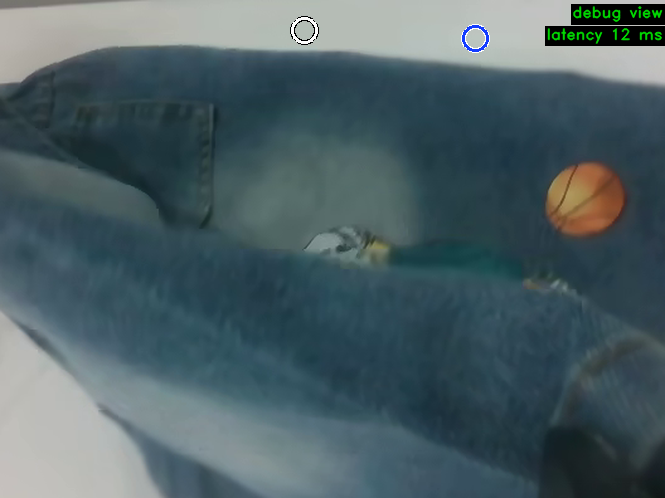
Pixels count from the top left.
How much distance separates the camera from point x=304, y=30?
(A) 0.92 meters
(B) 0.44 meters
B
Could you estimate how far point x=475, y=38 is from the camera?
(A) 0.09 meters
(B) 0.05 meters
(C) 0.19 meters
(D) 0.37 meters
D
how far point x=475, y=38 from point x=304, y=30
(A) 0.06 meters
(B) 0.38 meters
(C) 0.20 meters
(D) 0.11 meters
D
